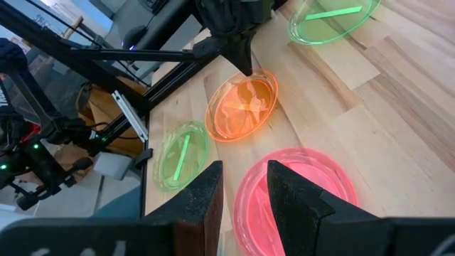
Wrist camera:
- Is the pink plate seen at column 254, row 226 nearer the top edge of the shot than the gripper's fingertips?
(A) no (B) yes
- A
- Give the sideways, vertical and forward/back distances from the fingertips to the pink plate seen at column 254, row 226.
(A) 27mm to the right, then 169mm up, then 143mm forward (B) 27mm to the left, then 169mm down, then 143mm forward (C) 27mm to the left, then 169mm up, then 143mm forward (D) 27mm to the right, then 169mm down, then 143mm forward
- D
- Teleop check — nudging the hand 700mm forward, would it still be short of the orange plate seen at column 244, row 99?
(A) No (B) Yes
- A
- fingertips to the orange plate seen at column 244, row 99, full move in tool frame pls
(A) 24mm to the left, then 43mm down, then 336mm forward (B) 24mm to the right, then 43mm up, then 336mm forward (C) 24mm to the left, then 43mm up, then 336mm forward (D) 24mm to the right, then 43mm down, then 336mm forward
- D
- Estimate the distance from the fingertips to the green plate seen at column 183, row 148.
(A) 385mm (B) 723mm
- A
